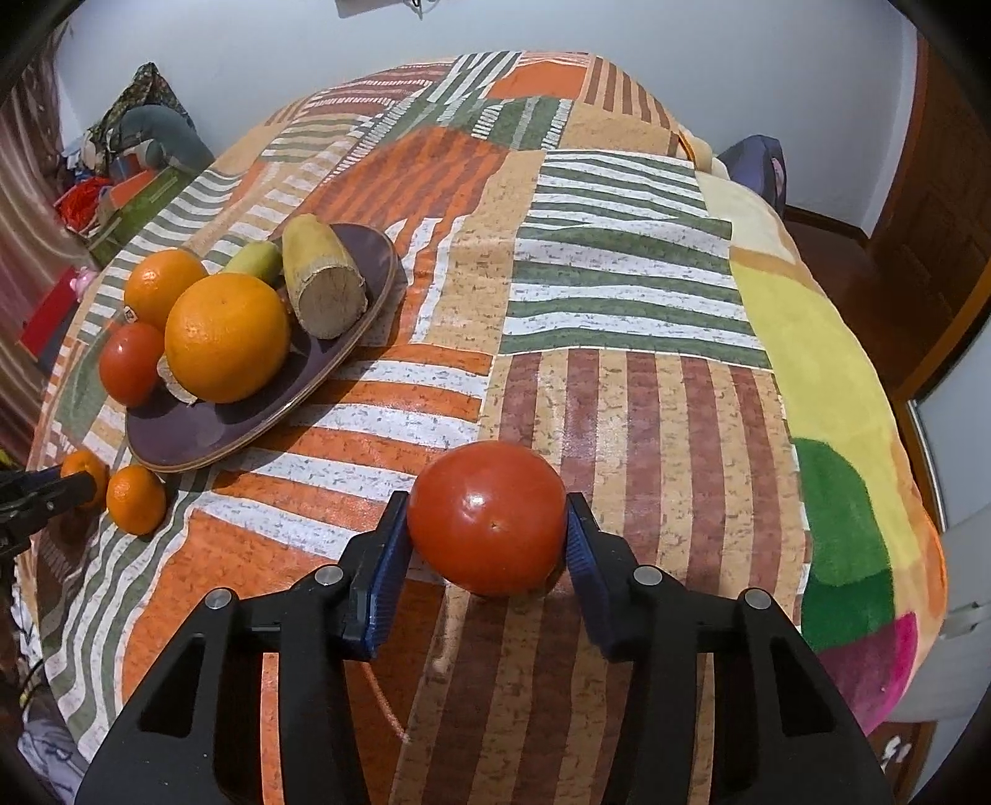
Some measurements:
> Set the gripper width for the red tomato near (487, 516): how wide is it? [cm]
4
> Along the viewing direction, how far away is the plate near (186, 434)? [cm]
15
